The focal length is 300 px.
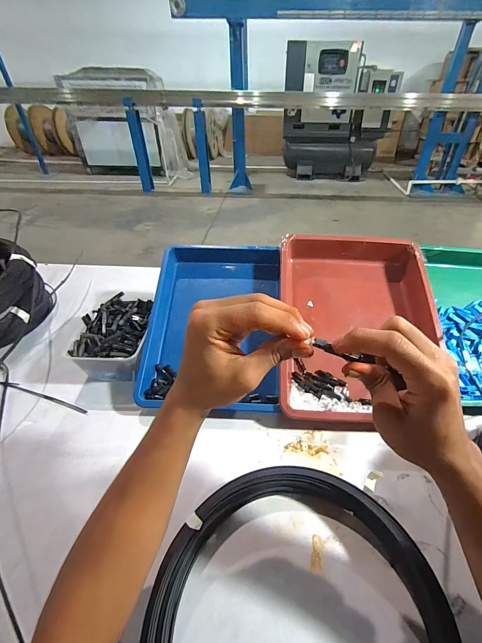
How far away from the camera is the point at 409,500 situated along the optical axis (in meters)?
0.356

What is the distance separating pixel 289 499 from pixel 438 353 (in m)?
0.277

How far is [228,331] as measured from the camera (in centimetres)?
21.8

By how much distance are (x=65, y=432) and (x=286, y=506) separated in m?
0.341

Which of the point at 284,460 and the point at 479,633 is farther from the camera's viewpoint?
the point at 284,460

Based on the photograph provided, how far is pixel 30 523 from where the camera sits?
1.178ft

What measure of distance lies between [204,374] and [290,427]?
27.7cm

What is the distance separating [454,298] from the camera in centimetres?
56.1

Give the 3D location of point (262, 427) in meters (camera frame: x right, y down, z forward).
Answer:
(0.035, 0.166, 0.450)

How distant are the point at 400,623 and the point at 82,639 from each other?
0.946ft

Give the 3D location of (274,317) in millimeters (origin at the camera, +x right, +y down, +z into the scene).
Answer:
(25, -2, 212)

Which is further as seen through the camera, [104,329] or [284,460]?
[104,329]

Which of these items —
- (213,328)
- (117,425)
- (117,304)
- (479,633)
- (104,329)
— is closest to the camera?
(213,328)

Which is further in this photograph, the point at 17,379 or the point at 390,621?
the point at 17,379

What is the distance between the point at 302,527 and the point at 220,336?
0.922 ft

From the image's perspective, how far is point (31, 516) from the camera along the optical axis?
0.365 meters

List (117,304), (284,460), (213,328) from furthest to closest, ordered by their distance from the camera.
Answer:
(117,304)
(284,460)
(213,328)

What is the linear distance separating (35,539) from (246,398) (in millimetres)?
307

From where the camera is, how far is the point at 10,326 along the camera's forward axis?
23.21 inches

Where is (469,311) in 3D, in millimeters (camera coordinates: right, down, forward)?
(433, -17, 533)

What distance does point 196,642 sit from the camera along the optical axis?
0.268 m

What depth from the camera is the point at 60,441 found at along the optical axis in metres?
0.447

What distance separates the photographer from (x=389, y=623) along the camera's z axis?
0.876ft
